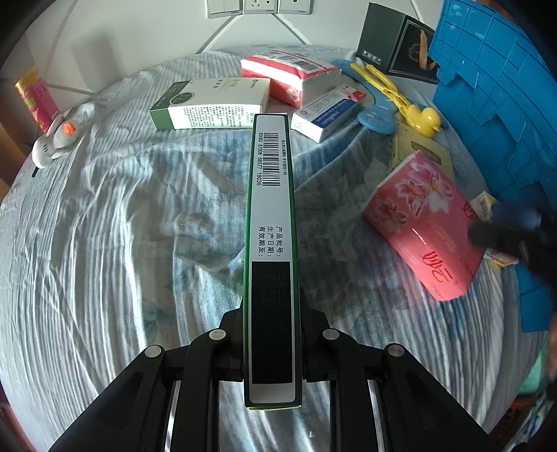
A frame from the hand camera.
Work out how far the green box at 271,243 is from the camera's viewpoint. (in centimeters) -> The green box at 271,243 sits about 8.0 centimeters away.
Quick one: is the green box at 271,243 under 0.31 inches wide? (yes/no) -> No
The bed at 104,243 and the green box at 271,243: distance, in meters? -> Somewhere around 0.186 meters.
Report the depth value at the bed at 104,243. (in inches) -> Close to 6.4 inches.
